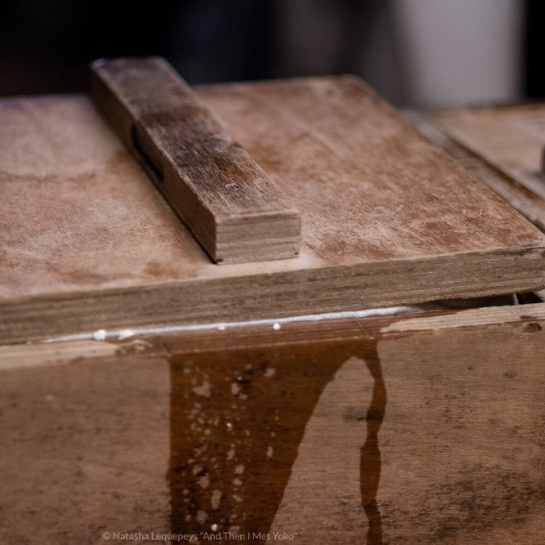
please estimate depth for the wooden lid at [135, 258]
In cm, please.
76.2 centimetres.
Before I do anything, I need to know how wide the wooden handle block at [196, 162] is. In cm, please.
4.4 centimetres.
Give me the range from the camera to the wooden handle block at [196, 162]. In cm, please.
82.2 centimetres.
